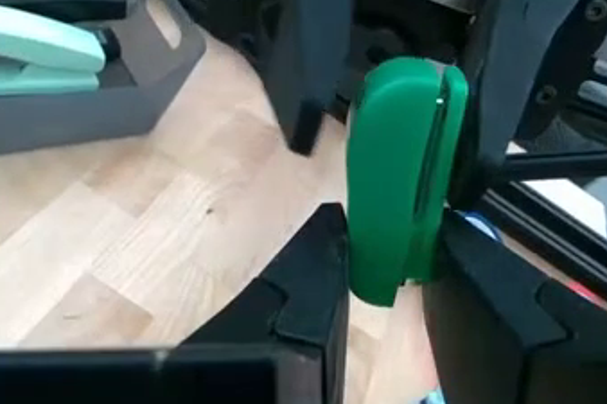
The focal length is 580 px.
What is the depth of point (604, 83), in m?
0.168
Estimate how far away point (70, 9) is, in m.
0.410
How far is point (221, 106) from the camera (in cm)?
50.0
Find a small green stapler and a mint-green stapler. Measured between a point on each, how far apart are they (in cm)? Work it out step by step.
Small green stapler: at (403, 178), depth ≈ 9.0 cm
Mint-green stapler: at (18, 36), depth ≈ 36.4 cm
Gap in the image plane ≈ 21.4 cm
Depth gap = 36.4 - 9.0 = 27.4 cm
Distance = √(gap in the image plane² + depth gap²) = √(21.4² + 27.4²) = 34.8 cm
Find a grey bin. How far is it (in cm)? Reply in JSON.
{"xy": [18, 106], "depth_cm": 33.6}
